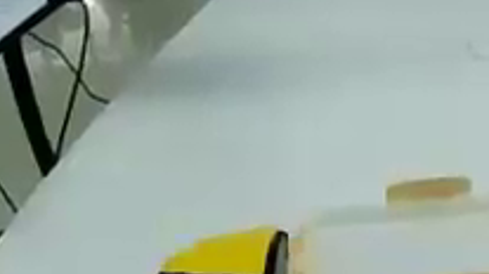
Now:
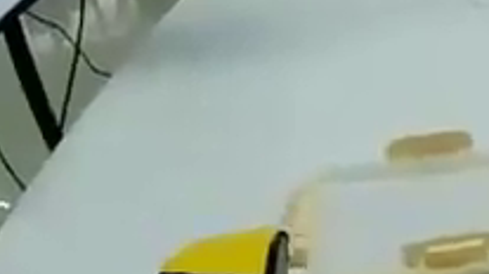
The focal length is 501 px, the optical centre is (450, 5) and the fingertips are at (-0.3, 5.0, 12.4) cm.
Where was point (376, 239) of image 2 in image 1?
out of view
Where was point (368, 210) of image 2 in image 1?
[367, 252]
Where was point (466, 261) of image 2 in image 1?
out of view
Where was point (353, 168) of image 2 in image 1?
[352, 210]
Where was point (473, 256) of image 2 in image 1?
out of view
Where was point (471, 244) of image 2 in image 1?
out of view
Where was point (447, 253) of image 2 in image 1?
out of view
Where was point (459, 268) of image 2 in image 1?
out of view
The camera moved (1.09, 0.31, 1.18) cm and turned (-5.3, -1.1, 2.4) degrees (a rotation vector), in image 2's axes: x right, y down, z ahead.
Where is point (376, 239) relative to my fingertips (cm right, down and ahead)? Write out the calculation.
In image 1: out of view, so can't triangulate
Estimated depth ≈ 29.0 cm
Right of the camera ≈ -4.7 cm
Down from the camera ≈ 14.8 cm
Offset = (right, down, depth) − fingertips = (-4.7, 14.8, 29.0) − (-0.3, 5.0, 12.4) = (-4.4, 9.8, 16.6) cm
Would the fingertips close on that exact spot? no
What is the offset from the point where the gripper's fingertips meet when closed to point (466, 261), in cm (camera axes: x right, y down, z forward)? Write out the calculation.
In image 1: out of view, so can't triangulate
Estimated depth ≈ 25.3 cm
Right of the camera ≈ 0.9 cm
Down from the camera ≈ 14.2 cm
Offset = (right, down, depth) − fingertips = (0.9, 14.2, 25.3) − (-0.3, 5.0, 12.4) = (1.2, 9.2, 12.9) cm
Would the fingertips close on that exact spot? no
